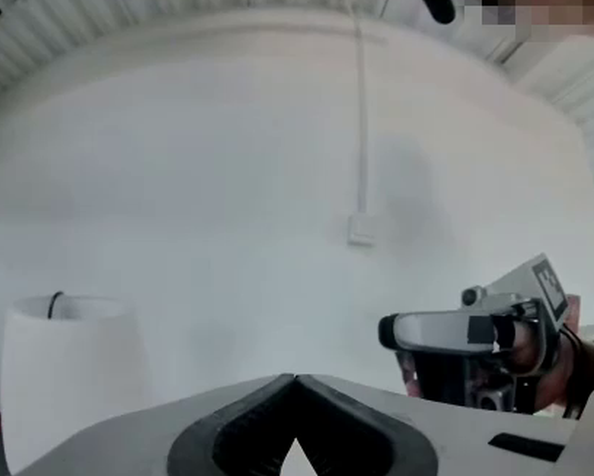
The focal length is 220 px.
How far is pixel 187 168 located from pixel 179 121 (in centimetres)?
22.6

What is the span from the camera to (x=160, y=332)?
60.7cm

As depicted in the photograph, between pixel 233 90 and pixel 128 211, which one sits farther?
pixel 233 90

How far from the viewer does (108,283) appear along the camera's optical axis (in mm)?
633

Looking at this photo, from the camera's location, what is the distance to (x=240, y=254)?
2.208 feet

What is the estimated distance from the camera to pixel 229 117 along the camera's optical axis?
77.2 centimetres

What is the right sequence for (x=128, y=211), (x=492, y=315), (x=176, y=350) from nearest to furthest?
1. (x=492, y=315)
2. (x=176, y=350)
3. (x=128, y=211)

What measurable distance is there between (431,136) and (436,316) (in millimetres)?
918

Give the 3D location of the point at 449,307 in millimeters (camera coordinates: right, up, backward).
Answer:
(528, -228, -650)

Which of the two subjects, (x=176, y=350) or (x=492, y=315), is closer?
(x=492, y=315)

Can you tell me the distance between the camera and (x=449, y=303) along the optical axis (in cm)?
65.4

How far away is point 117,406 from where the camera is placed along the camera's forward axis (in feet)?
1.74

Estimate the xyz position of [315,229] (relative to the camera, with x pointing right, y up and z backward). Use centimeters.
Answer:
(5.8, 2.8, -69.5)

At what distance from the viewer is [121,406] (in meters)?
0.53

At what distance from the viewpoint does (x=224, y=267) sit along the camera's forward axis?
66.3 cm

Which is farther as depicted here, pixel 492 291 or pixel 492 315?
pixel 492 291

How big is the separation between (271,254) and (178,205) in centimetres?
36.4

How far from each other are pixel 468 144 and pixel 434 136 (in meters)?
0.17

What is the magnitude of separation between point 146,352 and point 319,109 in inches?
42.06

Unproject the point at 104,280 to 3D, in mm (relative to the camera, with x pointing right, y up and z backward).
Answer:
(-703, -135, -634)

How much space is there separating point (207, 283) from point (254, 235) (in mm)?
213

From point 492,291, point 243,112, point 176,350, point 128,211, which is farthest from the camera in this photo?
point 243,112

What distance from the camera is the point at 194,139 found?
75.0cm
